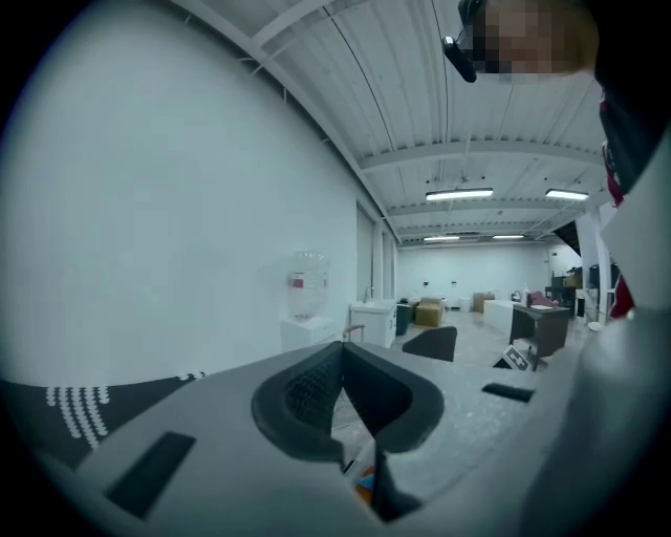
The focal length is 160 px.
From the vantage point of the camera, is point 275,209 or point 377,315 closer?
point 275,209

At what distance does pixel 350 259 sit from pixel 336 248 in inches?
15.98

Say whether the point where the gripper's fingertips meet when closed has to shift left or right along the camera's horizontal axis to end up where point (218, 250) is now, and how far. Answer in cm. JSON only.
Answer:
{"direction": "left", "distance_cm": 62.5}

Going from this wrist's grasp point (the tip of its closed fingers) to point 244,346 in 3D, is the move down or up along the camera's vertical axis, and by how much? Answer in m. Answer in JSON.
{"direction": "down", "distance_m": 0.411}

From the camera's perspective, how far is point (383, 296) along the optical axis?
4.025 m

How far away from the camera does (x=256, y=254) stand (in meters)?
0.906

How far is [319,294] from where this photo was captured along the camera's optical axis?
1055 millimetres

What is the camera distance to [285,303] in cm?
109.1

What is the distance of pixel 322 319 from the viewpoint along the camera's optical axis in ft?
3.507

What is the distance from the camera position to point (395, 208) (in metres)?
3.675

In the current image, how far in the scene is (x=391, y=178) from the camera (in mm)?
2543

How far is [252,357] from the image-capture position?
2.657ft

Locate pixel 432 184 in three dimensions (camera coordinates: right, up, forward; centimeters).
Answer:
(175.2, 154.4, 252.6)

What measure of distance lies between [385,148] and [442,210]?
2.232m

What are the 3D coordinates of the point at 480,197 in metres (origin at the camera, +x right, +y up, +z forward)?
(3.208, 1.557, 2.709)

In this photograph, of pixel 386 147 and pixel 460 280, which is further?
pixel 460 280

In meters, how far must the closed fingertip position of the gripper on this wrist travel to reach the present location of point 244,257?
0.915

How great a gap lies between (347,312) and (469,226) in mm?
4678

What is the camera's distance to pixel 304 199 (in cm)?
132.1

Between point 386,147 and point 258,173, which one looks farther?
point 386,147

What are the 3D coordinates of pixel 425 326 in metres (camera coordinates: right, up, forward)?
(2.103, -1.476, 3.459)

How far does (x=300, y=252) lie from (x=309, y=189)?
2.308ft

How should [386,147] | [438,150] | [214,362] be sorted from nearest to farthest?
[214,362] → [438,150] → [386,147]

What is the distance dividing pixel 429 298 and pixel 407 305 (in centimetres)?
168.1

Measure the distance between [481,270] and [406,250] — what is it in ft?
8.536

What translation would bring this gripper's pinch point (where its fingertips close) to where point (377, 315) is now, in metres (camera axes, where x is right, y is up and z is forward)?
(0.468, -0.542, 1.746)

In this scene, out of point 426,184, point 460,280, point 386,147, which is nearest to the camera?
point 386,147
